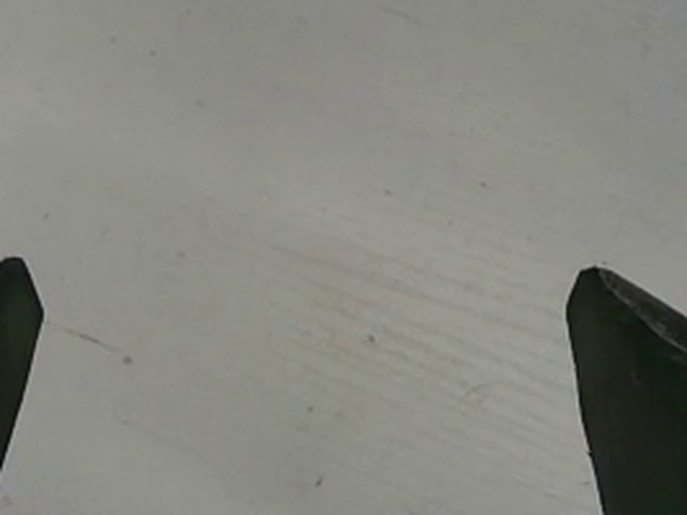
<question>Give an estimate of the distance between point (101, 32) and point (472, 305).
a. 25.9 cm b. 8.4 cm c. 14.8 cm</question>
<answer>c</answer>
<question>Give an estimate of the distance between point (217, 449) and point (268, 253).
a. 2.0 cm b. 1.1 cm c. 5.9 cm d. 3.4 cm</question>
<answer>c</answer>
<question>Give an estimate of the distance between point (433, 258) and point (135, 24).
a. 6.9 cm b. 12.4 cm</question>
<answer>b</answer>
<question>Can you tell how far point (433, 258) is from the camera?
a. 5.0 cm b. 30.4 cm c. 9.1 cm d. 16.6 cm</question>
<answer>b</answer>
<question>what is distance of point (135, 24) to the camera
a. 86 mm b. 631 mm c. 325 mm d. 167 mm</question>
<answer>c</answer>
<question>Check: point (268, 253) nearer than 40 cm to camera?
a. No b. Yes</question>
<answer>b</answer>
